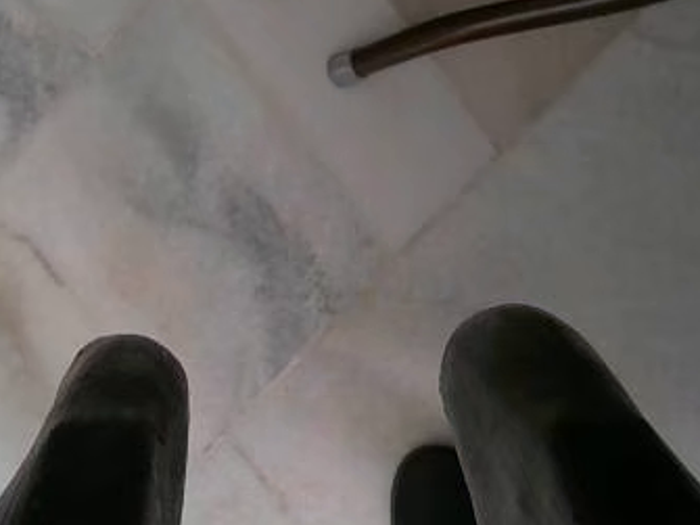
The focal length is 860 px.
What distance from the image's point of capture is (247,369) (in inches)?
26.22

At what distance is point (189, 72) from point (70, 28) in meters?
0.10

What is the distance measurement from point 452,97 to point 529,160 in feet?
0.25

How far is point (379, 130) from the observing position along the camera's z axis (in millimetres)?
684

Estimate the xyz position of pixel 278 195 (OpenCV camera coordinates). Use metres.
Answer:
(-0.056, -0.051, 0.679)

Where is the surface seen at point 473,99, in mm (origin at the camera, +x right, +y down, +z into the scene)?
(92, -122, 686)

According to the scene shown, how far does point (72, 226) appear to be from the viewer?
2.214 ft

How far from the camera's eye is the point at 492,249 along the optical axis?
26.54 inches

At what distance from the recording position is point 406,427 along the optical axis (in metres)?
0.66

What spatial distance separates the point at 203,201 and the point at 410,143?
0.17 metres

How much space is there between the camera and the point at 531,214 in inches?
26.62

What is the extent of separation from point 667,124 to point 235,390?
0.38 meters

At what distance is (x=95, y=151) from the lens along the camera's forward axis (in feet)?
2.23

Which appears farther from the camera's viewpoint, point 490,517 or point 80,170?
point 80,170

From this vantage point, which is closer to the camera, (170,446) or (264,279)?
(170,446)

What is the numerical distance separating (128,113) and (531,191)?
1.040ft

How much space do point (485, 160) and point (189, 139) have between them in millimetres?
229

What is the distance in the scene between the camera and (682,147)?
0.68 meters

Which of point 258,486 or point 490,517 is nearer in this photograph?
point 490,517

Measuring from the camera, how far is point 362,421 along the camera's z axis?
2.172 ft

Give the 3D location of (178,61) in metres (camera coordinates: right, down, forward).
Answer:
(-0.136, -0.157, 0.689)
